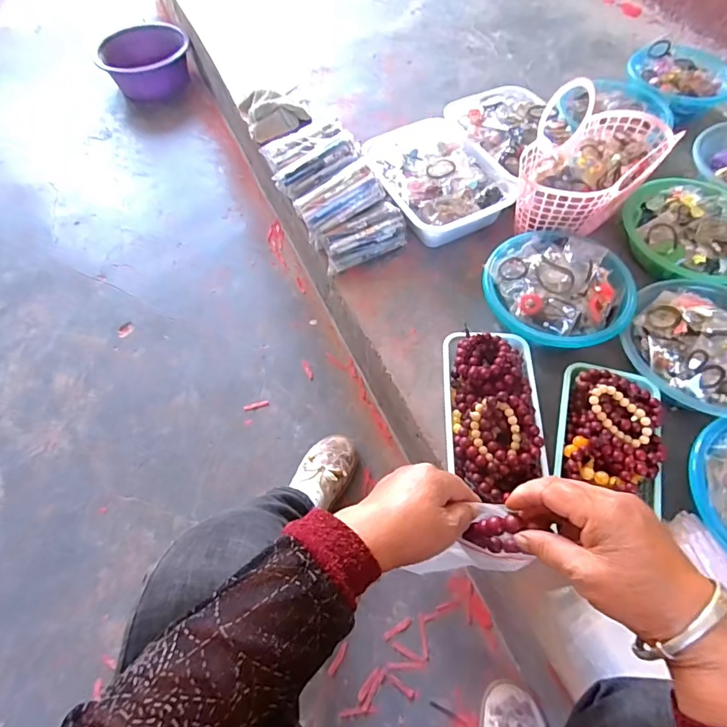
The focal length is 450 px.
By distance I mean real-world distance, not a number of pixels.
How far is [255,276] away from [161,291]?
0.713 feet

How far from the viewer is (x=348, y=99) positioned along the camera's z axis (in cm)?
109.3

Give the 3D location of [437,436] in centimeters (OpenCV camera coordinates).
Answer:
(10.9, 10.7, 66.7)

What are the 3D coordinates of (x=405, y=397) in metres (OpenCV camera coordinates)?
(0.066, 0.053, 0.707)

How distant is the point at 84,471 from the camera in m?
0.844

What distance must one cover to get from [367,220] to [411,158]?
0.577 ft

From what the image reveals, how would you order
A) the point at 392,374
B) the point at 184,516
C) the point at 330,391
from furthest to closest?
the point at 330,391 → the point at 184,516 → the point at 392,374

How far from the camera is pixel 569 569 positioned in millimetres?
285

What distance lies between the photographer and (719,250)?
74.7cm

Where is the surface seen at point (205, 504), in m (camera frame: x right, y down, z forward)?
(-0.283, 0.253, 0.813)

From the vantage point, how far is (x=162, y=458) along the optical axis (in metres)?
0.859

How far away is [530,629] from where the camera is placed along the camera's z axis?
559 millimetres

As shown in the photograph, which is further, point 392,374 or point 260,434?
point 260,434

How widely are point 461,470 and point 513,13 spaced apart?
4.613 feet

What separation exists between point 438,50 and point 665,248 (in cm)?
84.7

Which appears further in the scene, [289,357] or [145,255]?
[145,255]

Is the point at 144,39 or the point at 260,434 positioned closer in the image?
the point at 260,434

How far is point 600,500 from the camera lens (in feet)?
0.925

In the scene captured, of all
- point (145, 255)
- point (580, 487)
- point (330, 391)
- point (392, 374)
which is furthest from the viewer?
point (145, 255)

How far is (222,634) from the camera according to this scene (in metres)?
0.269

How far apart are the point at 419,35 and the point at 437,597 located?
1390mm

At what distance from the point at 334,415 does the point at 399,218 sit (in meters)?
0.392

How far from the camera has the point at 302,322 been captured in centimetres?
99.8
